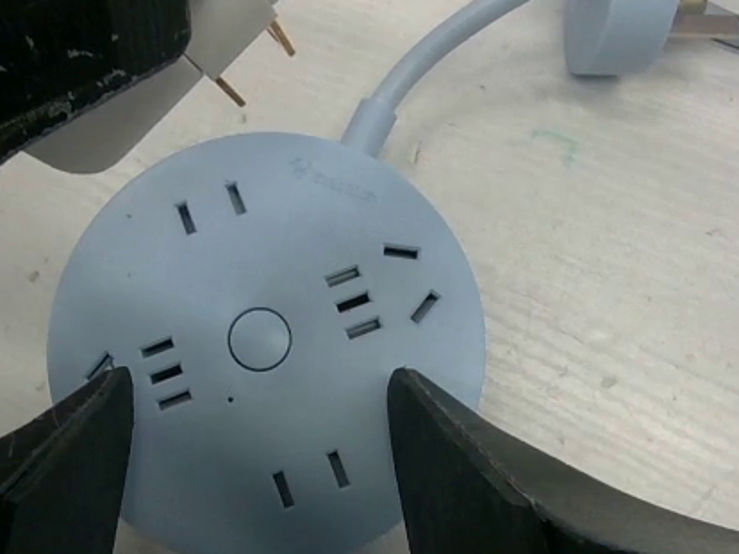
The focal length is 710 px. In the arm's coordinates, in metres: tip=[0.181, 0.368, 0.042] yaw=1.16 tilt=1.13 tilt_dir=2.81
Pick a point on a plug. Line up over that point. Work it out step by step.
Plug: pixel (631, 6)
Where the gripper would land: (260, 389)
Error right in the picture ~ 0.086 m
Error up in the picture ~ 0.085 m
Picture right, in the arm's axes = (cos(yaw), sin(yaw)) = (cos(1.16), sin(1.16)) = (0.399, 0.917)
Picture up, in the arm's axes = (-sin(yaw), cos(yaw)) = (-0.917, 0.399)
Move = error right * picture right + error up * picture up = 0.086 * (0.399, 0.917) + 0.085 * (-0.917, 0.399) = (-0.044, 0.113) m
Goal = tip + move = (0.181, 0.368) + (-0.044, 0.113) = (0.137, 0.481) m
Length of the move = sqrt((-0.044)**2 + 0.113**2) = 0.121 m
Already lined up (within 0.02 m)? 0.121 >= 0.02, so no
